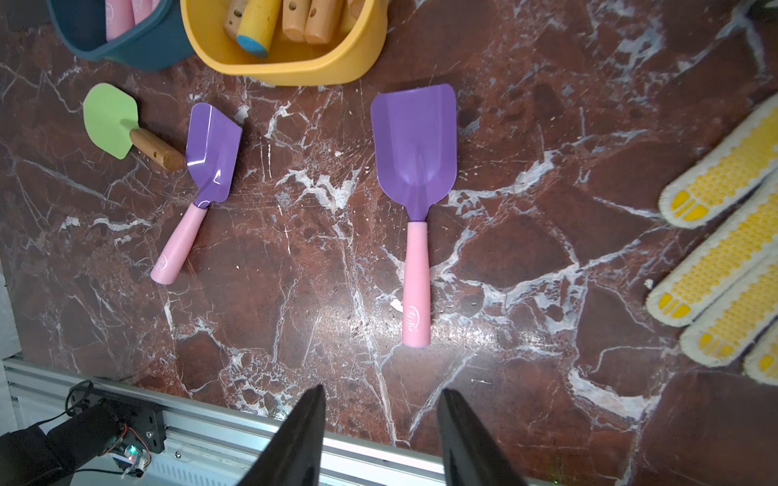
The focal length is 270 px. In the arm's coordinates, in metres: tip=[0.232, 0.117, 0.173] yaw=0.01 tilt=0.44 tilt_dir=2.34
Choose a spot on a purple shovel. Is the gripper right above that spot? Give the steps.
Purple shovel: pixel (214, 132)
Spot straight below the gripper: (437, 274)
Gap right in the image: about -0.233 m
Gap up in the image: about 0.128 m
Image right, in the arm's axes = (cos(yaw), sin(yaw)) = (cos(0.01), sin(0.01)) = (1.000, 0.010)
Image up, in the arm's axes = (-sin(yaw), cos(yaw)) = (-0.010, 1.000)
Move = gap right * image right + gap up * image up = -0.233 * (1.000, 0.010) + 0.128 * (-0.010, 1.000) = (-0.234, 0.126) m
Goal = tip + move = (0.232, 0.117) + (-0.234, 0.126) = (-0.002, 0.243) m
Length of the move = sqrt((-0.234)^2 + 0.126^2) = 0.266 m
Lined up (within 0.02 m)? 0.266 >= 0.02, so no
